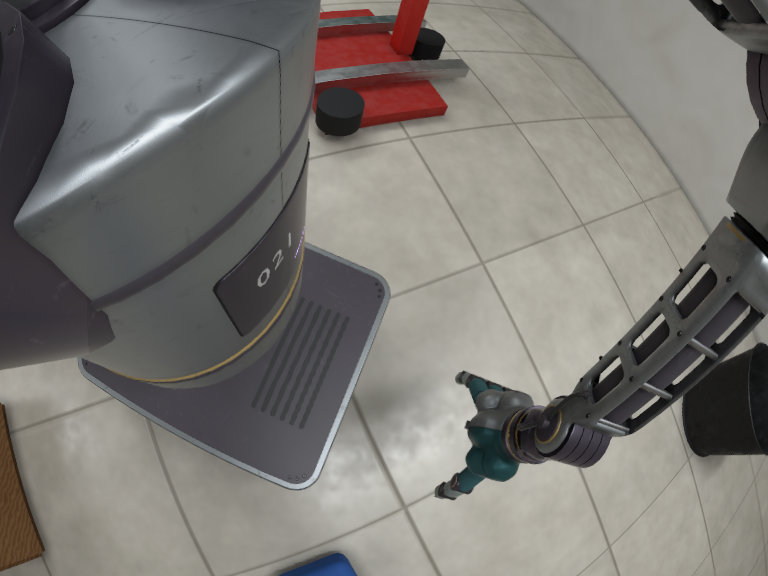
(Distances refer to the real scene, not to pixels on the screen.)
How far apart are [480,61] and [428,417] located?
1.87m

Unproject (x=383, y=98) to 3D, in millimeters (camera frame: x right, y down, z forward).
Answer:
(-2, -792, 1449)

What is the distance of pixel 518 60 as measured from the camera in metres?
1.94

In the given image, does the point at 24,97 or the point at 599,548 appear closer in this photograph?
the point at 24,97

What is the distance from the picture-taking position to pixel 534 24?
2261 millimetres

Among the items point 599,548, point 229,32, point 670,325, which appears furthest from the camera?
point 599,548

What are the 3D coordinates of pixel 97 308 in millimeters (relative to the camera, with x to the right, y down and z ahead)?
(-153, 11, 162)

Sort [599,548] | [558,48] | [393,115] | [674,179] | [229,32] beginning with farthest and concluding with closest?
[558,48]
[674,179]
[393,115]
[599,548]
[229,32]

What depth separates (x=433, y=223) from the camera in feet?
4.36

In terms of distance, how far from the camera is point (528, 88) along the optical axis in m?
1.83

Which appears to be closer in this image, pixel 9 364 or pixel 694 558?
pixel 9 364

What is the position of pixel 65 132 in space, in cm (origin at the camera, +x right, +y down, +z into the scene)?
(-12.7, -6.2, 10.4)

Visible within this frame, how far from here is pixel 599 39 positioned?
6.487 feet

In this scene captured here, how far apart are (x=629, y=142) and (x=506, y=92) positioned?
0.90 metres

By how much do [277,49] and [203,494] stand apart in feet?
3.57

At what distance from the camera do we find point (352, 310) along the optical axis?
85.8 centimetres

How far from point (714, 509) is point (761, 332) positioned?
120.7cm

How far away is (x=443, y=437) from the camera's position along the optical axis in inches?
41.78

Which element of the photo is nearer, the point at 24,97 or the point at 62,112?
the point at 24,97

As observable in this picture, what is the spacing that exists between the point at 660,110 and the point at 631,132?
0.28 meters

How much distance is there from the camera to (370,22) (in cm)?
158.6

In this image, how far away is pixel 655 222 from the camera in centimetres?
166.4

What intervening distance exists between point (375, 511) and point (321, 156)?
1.21 meters
